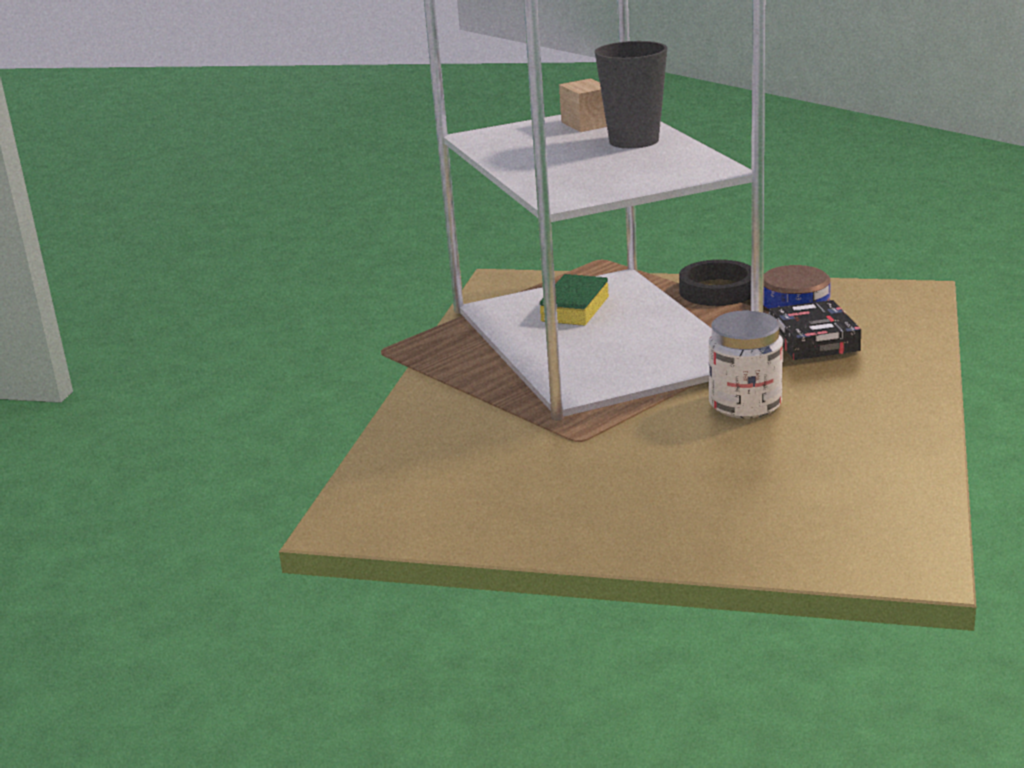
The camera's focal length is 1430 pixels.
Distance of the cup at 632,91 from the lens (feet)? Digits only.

5.2

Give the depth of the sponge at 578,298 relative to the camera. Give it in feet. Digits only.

5.7

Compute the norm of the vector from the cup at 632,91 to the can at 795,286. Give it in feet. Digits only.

1.1

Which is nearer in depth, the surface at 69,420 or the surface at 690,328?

surface at 690,328

